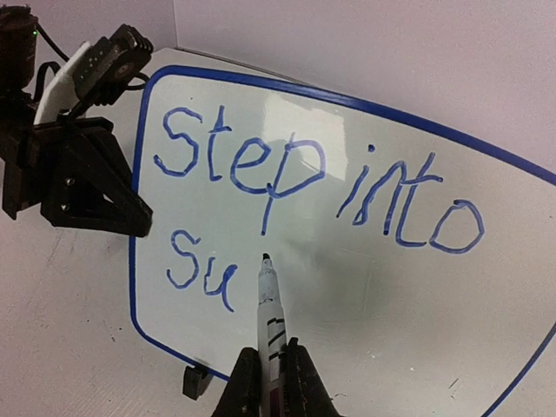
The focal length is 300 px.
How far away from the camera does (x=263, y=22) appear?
553 mm

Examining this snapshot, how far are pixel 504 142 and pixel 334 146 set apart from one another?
475mm

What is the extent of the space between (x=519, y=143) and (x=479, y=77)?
5.44 inches

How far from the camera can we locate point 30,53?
0.496 ft

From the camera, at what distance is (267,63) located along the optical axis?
62.0 cm

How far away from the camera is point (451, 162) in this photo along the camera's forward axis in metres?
0.12

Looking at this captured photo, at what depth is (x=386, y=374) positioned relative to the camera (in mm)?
164

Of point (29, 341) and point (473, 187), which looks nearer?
point (473, 187)

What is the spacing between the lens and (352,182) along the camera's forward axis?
0.465 ft

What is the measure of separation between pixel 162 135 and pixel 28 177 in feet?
0.32

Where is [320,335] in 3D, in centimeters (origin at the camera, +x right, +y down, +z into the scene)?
(3.0, 7.7, 17.0)

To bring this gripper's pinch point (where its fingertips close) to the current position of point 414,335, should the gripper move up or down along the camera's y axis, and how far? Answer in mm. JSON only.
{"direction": "down", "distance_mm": 23}

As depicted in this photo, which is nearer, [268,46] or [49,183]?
[49,183]

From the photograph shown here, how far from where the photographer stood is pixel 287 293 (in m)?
0.17

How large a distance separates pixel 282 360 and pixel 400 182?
97 millimetres

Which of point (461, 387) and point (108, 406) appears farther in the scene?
point (108, 406)

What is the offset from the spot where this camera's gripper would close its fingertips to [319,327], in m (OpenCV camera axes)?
(0.026, 0.019, 0.075)

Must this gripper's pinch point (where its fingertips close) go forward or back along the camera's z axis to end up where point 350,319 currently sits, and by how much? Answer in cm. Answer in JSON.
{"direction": "forward", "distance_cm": 6.7}

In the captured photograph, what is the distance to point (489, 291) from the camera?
13.2 cm

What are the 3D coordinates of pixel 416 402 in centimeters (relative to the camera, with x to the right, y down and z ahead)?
(10.2, 13.6, 16.4)

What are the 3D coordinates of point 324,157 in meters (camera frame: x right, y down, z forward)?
(0.026, -0.025, 0.143)

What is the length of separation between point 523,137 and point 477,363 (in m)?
0.44

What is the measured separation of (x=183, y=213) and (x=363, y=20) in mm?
475

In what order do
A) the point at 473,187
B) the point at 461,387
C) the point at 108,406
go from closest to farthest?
the point at 473,187 → the point at 461,387 → the point at 108,406

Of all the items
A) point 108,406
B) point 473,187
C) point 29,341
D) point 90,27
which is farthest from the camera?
point 90,27

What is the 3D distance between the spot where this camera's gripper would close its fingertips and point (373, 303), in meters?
0.08

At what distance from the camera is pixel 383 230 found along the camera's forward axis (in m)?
0.14
